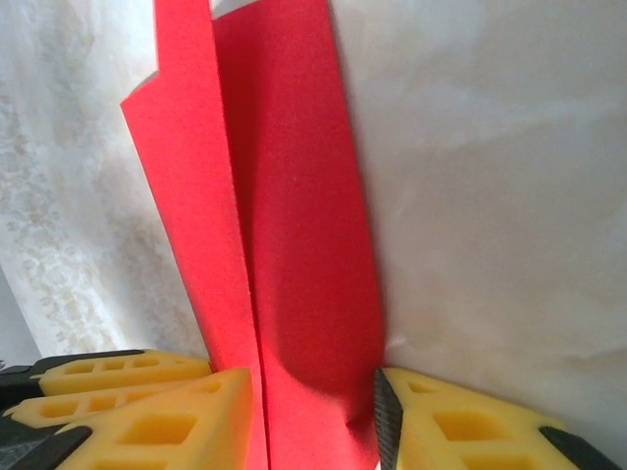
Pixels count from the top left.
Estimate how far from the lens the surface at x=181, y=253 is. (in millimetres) 138 mm
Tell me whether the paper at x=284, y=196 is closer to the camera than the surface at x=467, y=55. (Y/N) N
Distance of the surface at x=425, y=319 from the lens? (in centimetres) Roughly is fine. 8 cm
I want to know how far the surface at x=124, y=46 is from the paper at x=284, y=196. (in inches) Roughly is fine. 3 in
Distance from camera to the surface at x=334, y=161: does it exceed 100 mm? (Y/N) N
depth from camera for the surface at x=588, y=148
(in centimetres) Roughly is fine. 5 cm
